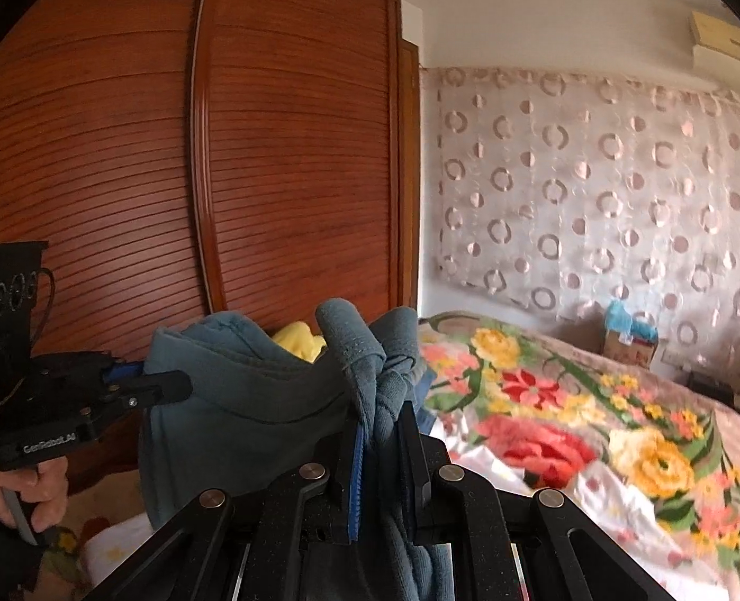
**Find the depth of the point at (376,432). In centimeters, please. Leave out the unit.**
10.4

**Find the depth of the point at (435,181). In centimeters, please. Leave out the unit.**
204.0

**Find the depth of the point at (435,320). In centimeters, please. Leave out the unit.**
134.0

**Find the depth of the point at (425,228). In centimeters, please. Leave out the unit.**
221.7

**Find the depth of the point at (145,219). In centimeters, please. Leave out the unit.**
59.9

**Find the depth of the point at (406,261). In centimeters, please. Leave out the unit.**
131.3

